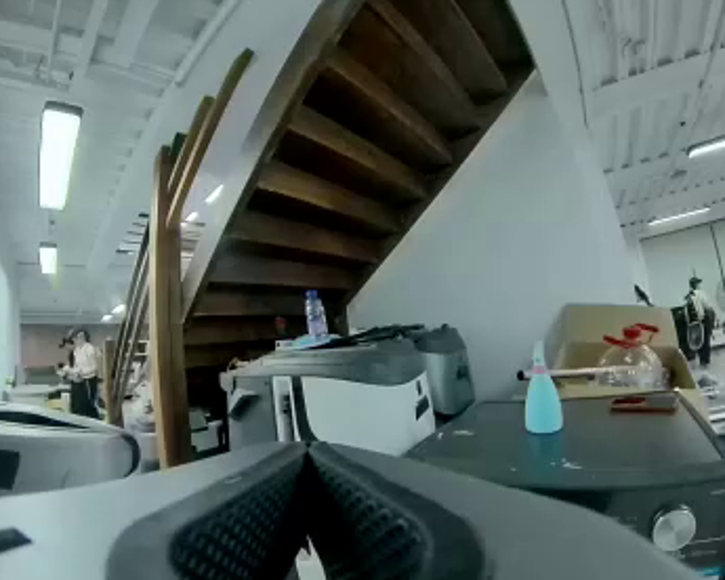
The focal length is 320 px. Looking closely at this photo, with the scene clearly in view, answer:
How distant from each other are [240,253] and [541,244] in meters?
1.75

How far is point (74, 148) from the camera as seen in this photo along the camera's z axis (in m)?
1.27

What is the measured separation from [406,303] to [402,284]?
136mm

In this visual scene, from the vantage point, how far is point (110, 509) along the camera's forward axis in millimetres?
46

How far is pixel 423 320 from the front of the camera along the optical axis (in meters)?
2.15

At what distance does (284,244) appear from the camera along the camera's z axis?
64.47 inches

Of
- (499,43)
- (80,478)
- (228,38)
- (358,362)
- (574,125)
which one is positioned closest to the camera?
(80,478)

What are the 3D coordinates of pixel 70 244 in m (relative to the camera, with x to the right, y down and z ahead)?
(-3.543, -0.545, 2.883)

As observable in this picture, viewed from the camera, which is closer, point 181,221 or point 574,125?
point 181,221

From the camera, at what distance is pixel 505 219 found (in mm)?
1885

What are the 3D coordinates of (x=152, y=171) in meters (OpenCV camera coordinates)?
(-1.588, -0.917, 2.003)

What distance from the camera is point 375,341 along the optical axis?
1.06m

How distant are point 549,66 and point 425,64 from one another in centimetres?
82.7

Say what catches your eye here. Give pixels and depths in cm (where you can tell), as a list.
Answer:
- machine [633, 471]
- wooden staircase [337, 152]: 139.7 cm

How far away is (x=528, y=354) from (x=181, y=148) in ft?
7.60

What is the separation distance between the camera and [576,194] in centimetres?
169.0

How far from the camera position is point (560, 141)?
5.649ft
